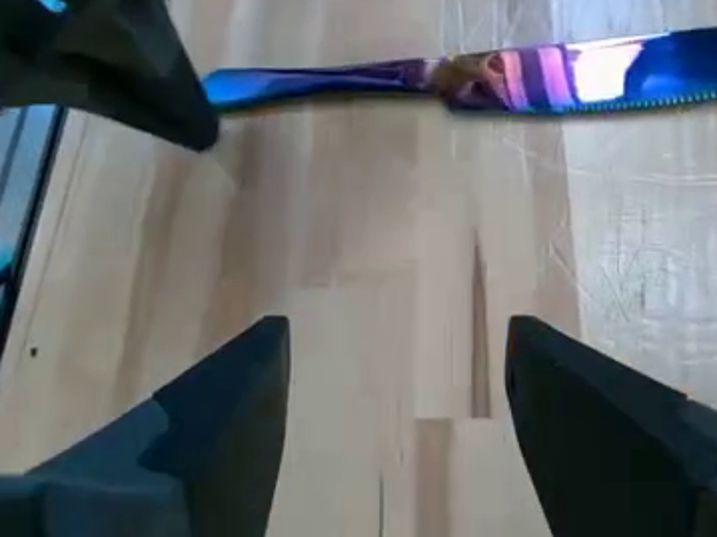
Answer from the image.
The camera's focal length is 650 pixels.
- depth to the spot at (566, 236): 15.6 centimeters
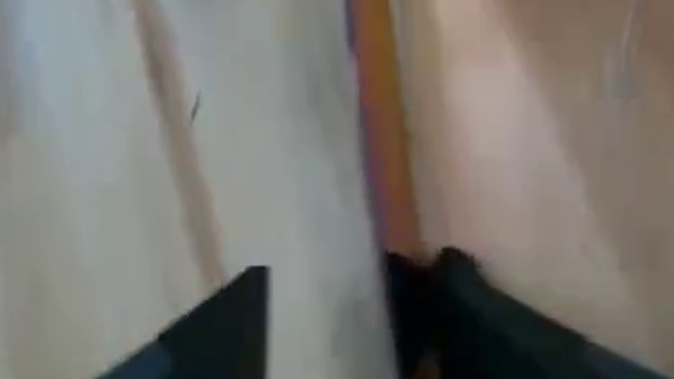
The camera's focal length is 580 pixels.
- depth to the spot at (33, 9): 18.2 centimeters
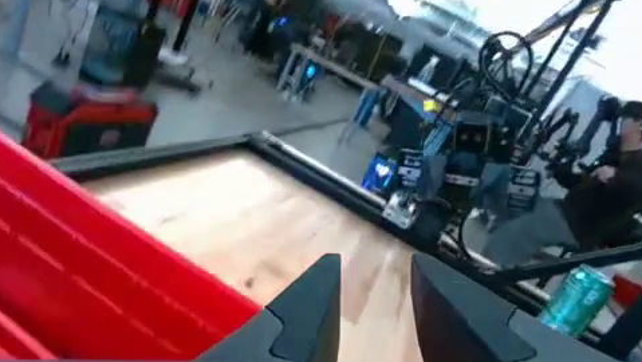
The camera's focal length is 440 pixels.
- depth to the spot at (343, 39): 479.0 centimeters
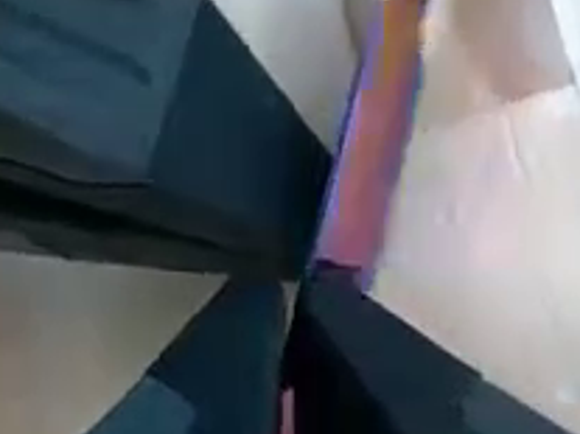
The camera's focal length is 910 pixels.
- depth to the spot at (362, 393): 7.6 centimeters
